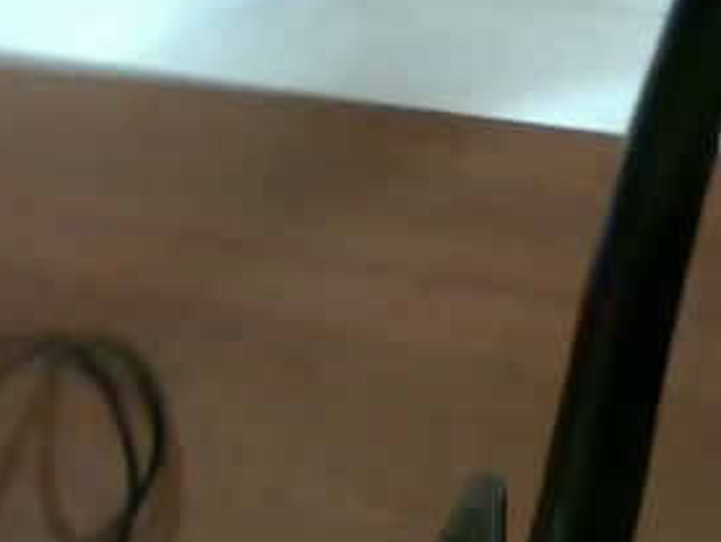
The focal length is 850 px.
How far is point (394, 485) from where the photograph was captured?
44.9 cm

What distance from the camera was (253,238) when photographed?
0.537 meters

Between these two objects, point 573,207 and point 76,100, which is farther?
point 76,100

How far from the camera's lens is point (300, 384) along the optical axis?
1.603 ft

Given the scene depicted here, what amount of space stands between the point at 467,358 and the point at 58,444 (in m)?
0.234

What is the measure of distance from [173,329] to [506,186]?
0.697ft

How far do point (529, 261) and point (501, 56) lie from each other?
0.117 metres

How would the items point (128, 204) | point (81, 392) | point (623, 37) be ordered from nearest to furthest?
point (623, 37)
point (81, 392)
point (128, 204)

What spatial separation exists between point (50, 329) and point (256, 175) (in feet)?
0.494

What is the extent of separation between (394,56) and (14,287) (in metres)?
0.278

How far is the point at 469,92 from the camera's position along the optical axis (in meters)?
0.502

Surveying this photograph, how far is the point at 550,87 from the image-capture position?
1.535 feet

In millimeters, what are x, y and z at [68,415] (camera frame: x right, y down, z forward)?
(-160, 80, 525)

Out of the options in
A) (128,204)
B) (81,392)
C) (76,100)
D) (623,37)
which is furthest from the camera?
(76,100)

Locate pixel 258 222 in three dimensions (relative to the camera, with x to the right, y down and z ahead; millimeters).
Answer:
(-59, -31, 540)

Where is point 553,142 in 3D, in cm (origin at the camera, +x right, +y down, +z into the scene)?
(11.8, -7.8, 50.1)

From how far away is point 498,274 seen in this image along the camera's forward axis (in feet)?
1.567

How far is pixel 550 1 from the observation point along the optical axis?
15.75 inches

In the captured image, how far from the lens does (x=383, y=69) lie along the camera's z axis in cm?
51.1

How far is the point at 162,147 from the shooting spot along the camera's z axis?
587mm

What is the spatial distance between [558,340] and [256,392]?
170mm

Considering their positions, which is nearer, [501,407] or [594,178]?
[501,407]

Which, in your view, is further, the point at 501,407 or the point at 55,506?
the point at 55,506
